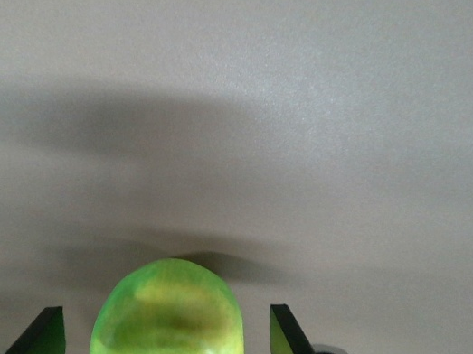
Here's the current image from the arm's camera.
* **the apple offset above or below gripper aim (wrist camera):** down 1.1 cm
